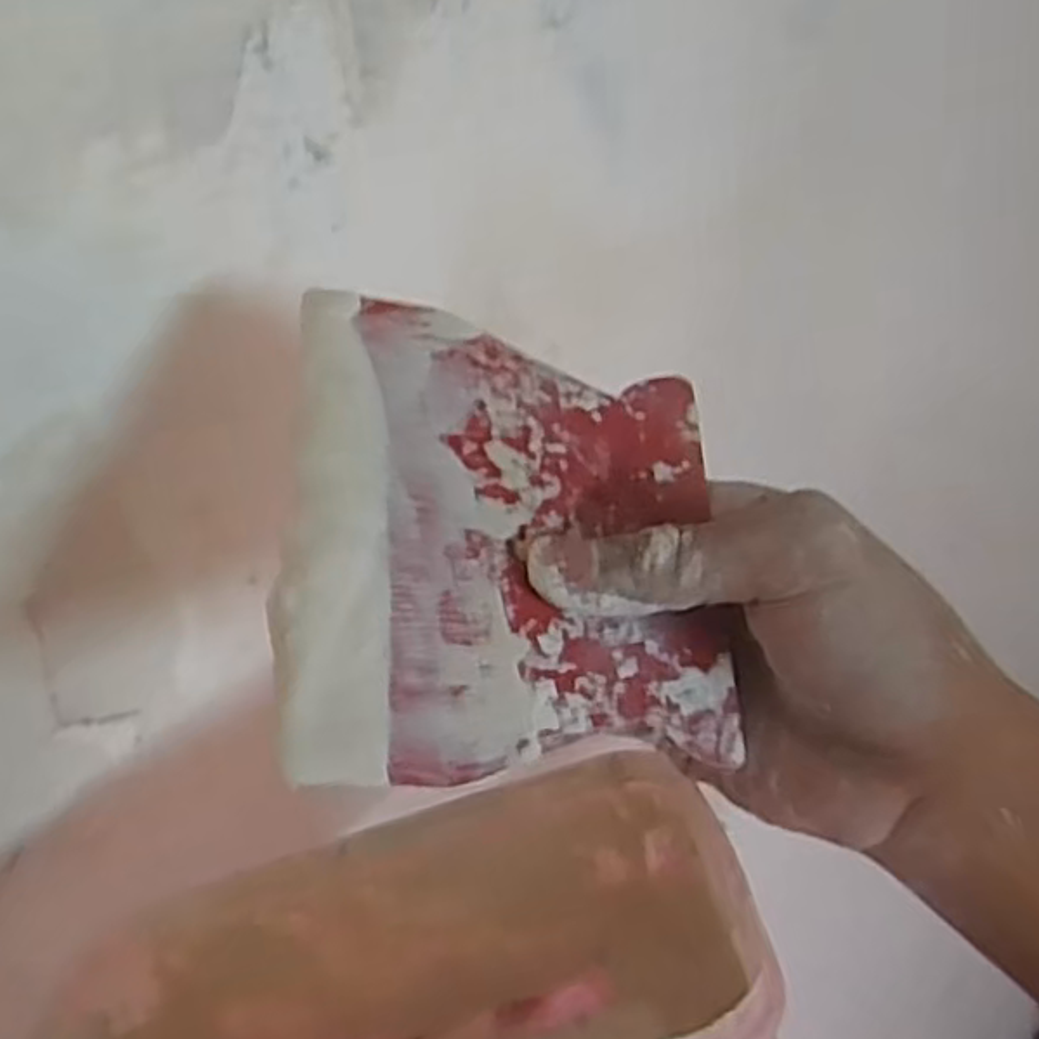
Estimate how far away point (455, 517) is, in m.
0.255
